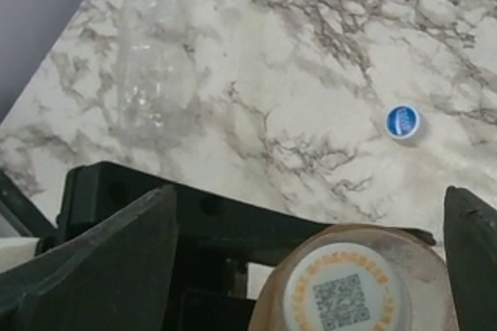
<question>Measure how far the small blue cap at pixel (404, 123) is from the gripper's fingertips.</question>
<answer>337 mm</answer>
